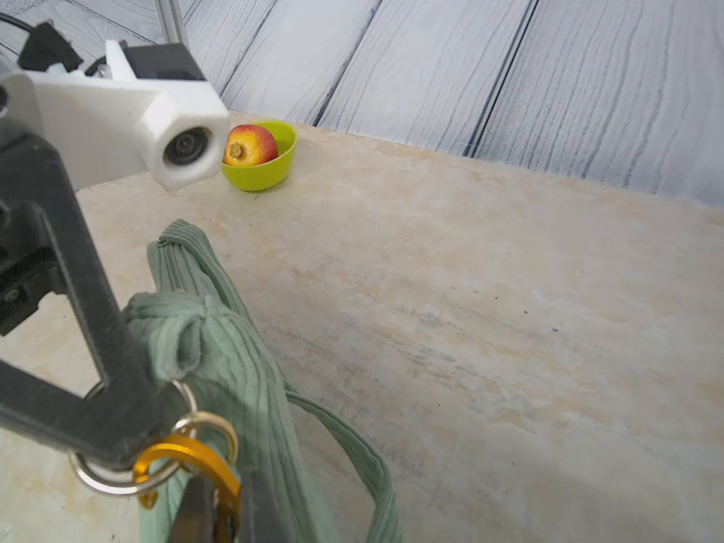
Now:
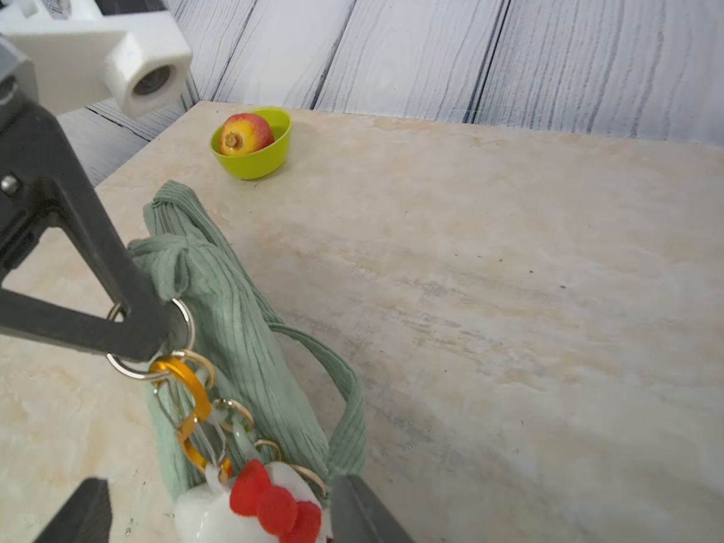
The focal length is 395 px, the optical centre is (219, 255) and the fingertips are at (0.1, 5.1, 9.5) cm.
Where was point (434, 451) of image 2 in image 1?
[425, 487]
